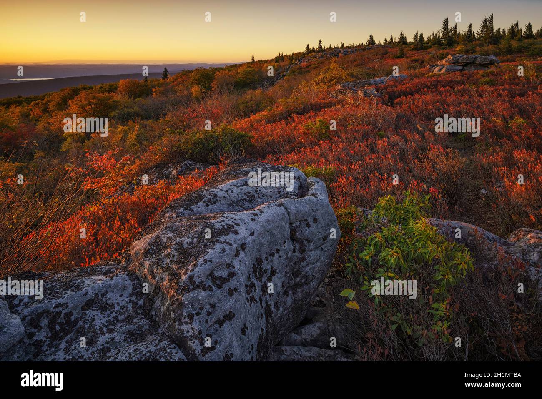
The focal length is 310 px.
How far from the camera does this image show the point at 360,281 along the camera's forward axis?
3.65 metres

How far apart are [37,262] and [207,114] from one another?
14.3 meters

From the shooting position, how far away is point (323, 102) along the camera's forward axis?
15922mm

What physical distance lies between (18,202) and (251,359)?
129 inches

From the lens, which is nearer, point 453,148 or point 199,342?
point 199,342

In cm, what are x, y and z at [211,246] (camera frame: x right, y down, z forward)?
(-50, 40, 258)

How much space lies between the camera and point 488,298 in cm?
301

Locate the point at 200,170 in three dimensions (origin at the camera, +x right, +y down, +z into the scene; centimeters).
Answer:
(-179, -73, 779)

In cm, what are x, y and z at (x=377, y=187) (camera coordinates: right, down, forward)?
(213, -24, 611)

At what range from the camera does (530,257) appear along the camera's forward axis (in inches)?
141

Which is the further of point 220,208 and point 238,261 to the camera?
point 220,208

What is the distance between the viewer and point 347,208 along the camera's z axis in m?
4.53

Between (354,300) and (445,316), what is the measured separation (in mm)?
862

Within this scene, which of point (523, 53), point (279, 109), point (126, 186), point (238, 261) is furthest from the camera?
point (523, 53)

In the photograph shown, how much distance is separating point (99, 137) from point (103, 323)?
1671 centimetres

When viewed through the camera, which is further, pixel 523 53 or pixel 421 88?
pixel 523 53

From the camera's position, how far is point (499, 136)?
9406 mm

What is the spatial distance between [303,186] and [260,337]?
222 cm

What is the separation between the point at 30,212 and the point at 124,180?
16.1 ft

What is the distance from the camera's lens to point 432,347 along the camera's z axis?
2660 millimetres

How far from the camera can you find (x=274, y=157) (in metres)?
8.89

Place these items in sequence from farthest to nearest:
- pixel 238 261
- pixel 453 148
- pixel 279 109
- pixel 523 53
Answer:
pixel 523 53 → pixel 279 109 → pixel 453 148 → pixel 238 261

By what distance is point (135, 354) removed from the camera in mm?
2178
